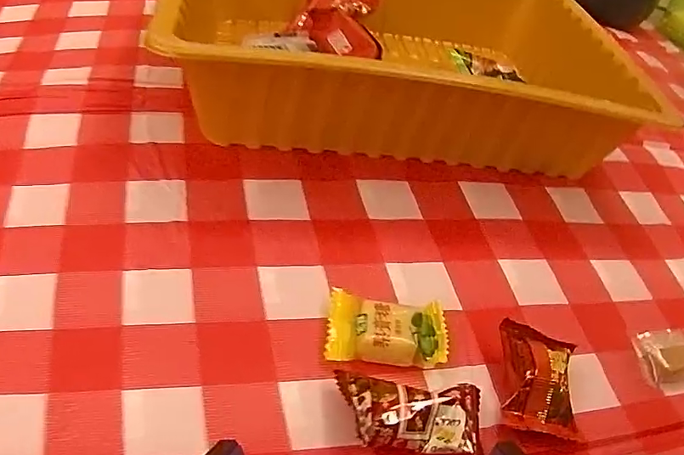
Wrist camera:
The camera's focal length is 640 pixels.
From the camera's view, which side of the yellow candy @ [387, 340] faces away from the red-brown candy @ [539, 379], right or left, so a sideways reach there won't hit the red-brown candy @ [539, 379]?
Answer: left
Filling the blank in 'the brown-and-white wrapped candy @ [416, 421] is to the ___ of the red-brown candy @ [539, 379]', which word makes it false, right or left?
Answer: right
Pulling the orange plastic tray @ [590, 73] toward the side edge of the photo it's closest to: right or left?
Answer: right
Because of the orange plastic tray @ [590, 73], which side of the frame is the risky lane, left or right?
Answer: right
